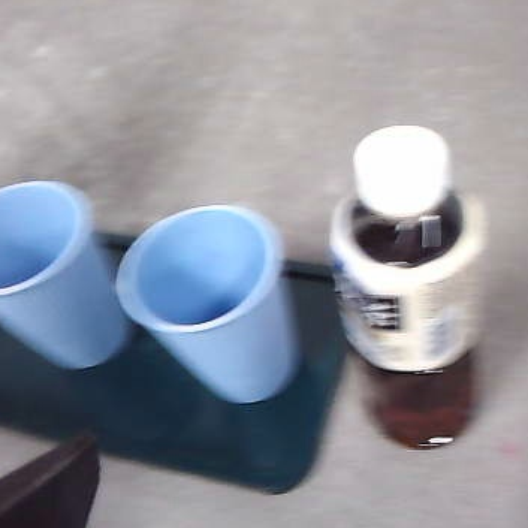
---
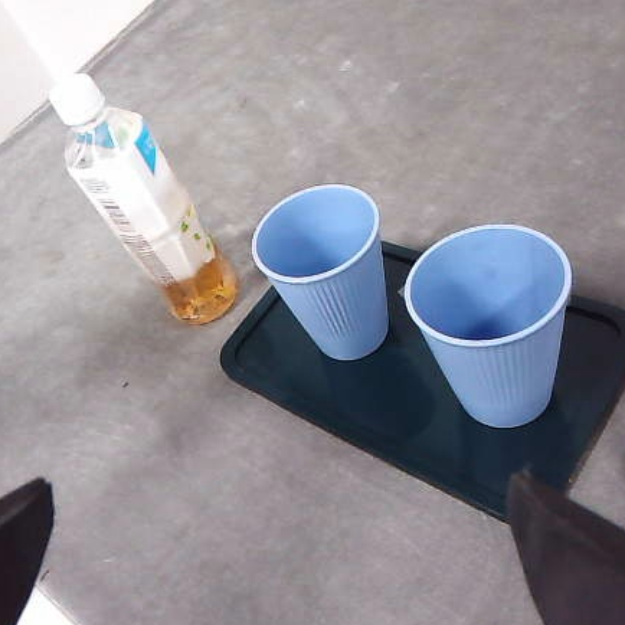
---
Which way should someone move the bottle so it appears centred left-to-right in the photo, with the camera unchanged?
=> right
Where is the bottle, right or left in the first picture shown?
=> right
